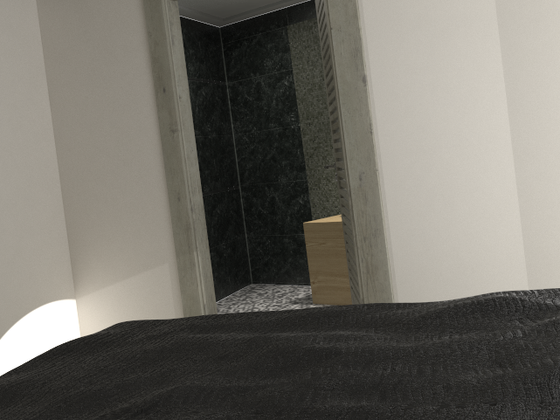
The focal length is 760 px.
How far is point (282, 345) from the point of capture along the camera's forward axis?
2.22 m

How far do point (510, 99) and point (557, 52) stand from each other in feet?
1.15

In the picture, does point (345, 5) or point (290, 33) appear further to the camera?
point (290, 33)

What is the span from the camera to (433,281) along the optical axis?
14.1ft

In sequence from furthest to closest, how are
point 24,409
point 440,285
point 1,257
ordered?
point 1,257
point 440,285
point 24,409

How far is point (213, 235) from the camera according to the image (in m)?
7.71

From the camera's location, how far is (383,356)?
197cm

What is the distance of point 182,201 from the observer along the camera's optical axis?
5.04 m

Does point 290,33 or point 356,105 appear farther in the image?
point 290,33

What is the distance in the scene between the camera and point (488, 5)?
401cm

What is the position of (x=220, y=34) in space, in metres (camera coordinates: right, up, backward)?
(-0.63, 1.89, -8.29)

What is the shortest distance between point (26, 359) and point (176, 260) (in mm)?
1090

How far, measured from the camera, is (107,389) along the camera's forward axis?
2.09m

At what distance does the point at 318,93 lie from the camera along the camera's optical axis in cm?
735

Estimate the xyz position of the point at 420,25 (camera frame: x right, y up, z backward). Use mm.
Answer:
(782, 1029, -4156)

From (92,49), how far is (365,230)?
2.29 metres

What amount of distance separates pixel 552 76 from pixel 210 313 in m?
2.63

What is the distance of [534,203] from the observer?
4032mm

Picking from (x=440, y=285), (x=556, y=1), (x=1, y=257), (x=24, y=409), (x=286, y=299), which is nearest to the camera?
(x=24, y=409)

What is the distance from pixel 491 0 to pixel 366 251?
1.58 metres

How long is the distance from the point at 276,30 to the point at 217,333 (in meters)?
5.51

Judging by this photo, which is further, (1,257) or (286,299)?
(286,299)

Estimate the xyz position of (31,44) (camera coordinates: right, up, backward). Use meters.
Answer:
(-1.67, 1.13, -5.39)
